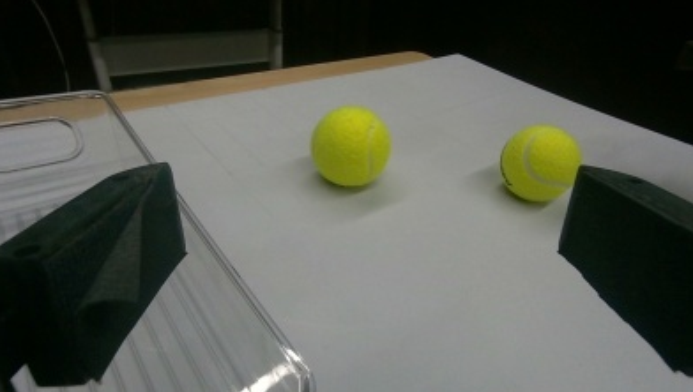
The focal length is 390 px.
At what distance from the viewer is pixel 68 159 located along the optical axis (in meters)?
0.27

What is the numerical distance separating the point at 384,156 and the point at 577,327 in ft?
0.59

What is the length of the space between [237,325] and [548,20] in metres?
1.12

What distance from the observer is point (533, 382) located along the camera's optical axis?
20.5cm

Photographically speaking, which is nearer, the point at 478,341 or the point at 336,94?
the point at 478,341

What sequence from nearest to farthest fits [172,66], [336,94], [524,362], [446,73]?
1. [524,362]
2. [336,94]
3. [446,73]
4. [172,66]

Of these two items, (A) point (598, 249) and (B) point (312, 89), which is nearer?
(A) point (598, 249)

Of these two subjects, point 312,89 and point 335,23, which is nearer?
point 312,89

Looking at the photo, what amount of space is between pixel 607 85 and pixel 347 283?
0.97m

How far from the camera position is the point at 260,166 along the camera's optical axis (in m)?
0.34

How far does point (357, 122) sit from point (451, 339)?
0.17 metres

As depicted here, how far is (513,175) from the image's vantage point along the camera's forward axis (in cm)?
32.4

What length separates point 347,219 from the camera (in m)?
0.30

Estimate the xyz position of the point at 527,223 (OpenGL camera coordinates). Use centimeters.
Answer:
(15.3, -2.3, -32.0)

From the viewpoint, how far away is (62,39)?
1.29m

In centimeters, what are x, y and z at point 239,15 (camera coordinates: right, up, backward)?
(-46.4, 78.7, -168.0)

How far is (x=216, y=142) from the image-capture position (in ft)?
1.21

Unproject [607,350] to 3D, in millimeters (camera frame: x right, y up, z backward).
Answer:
(158, -94, -227)

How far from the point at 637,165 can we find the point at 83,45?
1.61m

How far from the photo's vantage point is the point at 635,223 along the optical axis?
0.224 ft

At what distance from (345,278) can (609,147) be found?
0.41 metres

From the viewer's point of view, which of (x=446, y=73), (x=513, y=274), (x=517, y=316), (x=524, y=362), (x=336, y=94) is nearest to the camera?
(x=524, y=362)

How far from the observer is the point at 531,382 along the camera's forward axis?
0.20 meters
